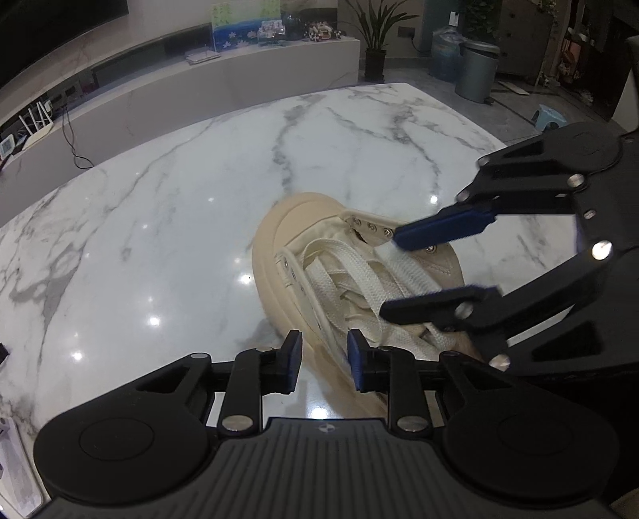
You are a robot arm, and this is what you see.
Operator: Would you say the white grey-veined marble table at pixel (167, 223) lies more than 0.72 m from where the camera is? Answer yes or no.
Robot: no
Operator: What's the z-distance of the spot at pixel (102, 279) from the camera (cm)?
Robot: 26.7 cm
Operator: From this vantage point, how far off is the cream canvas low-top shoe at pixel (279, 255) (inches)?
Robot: 8.5 in
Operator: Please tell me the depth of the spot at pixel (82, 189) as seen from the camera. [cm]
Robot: 36.8 cm
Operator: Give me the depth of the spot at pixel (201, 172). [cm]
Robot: 37.2 cm
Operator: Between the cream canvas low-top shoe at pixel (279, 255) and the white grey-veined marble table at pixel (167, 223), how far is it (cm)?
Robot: 18.6 cm
